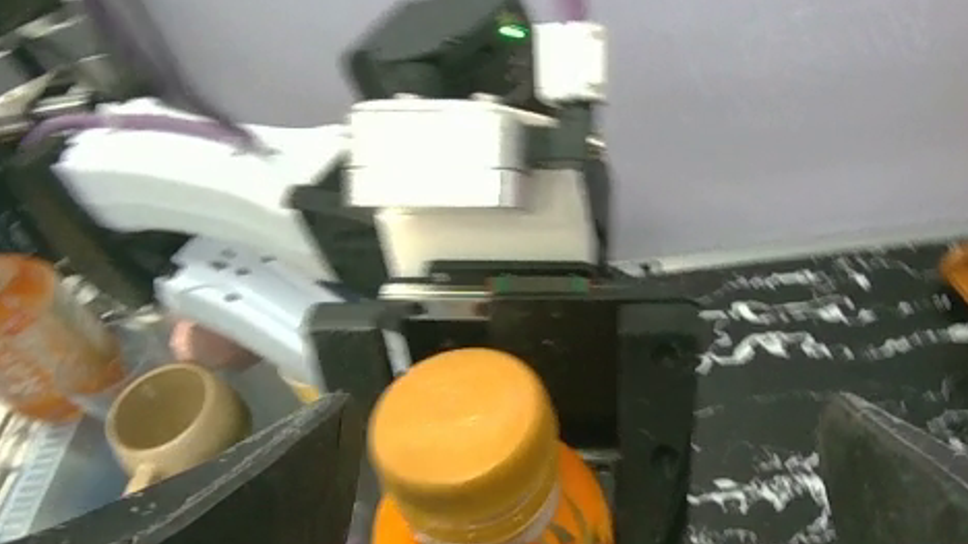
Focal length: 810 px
- Scanning the image right to left, which of the cap at (462,429) or the beige mug at (176,416) would the arm reach last?
- the beige mug
- If a divider were set up midway between the cap at (462,429) and the beige mug at (176,416), which compartment would the cap at (462,429) end up in, from the camera's view: left or right?
- right
- Starting at the camera, which would the arm touch after the longer straight move, the beige mug at (176,416) or the cap at (462,429)?
- the beige mug
- Relative to the cap at (462,429), does the beige mug at (176,416) belong to the background or the foreground of the shot?
- the background
